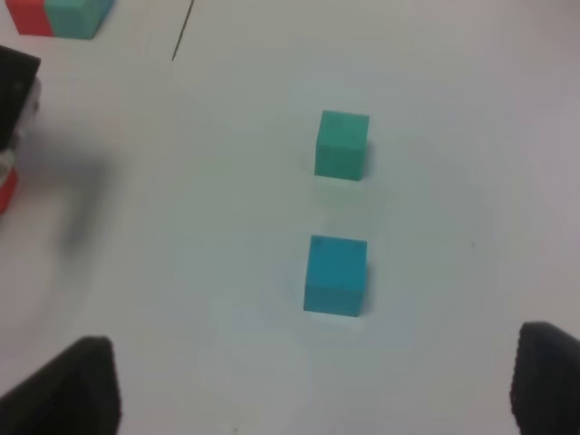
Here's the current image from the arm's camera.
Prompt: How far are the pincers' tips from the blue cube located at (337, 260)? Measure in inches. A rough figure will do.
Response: 11 inches

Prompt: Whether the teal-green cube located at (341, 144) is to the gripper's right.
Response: yep

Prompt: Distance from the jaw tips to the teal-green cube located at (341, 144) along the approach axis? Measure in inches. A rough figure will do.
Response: 14 inches

